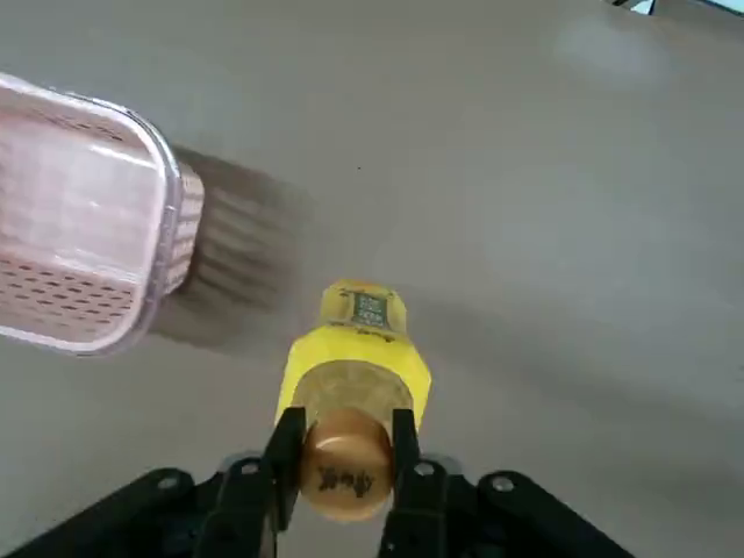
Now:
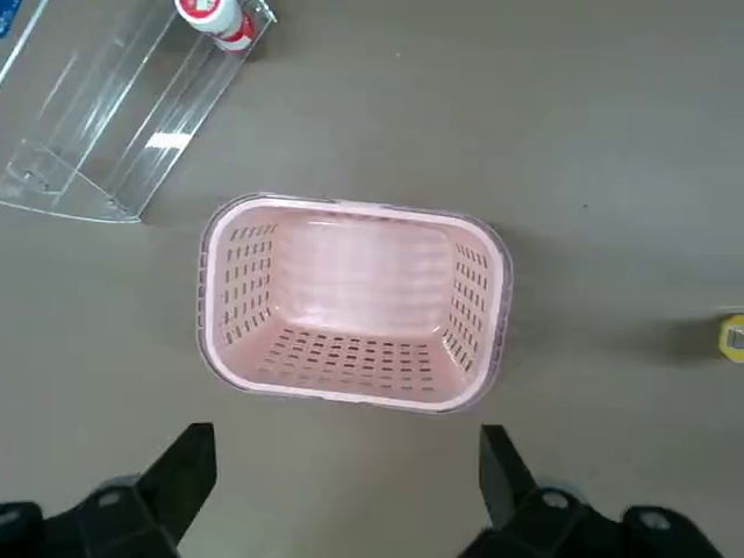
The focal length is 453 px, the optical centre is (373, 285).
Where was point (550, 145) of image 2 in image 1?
[326, 93]
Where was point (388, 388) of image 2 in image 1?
[36, 323]
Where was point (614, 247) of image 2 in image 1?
[386, 219]
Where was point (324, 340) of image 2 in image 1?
[25, 271]
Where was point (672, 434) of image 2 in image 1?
[433, 440]
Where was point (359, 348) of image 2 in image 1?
[63, 286]
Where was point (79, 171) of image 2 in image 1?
out of view
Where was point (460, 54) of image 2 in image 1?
out of view
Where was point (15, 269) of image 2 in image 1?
out of view
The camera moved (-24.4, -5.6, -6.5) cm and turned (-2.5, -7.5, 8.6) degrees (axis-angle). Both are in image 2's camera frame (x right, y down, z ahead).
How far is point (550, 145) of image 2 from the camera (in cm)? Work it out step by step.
Same point in image 1: (326, 93)
Lens distortion: small
Without the rotation = (326, 93) rotated by (2.5, 7.5, -8.6) degrees = (355, 76)
Parallax in x = 355 - 550 = -195 px
Pixels from centre = 355 - 373 = -18 px
Depth = (focal length * move right - pixels from centre * move ahead) / parallax = (453 * (-24.4) - (-18) * (-6.5)) / (-195) = (-11053.2 - 117) / (-195) = -11170.2 / (-195) = 57.3 cm
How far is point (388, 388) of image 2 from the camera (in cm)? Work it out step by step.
Same point in image 1: (36, 323)
Lens distortion: small
Without the rotation = (36, 323) rotated by (2.5, 7.5, -8.6) degrees = (128, 342)
Parallax in x = 128 - 388 = -260 px
Pixels from centre = 128 - 373 = -245 px
Depth = (focal length * move right - pixels from centre * move ahead) / parallax = (453 * (-24.4) - (-245) * (-6.5)) / (-260) = (-11053.2 - 1592.5) / (-260) = -12645.7 / (-260) = 48.6 cm
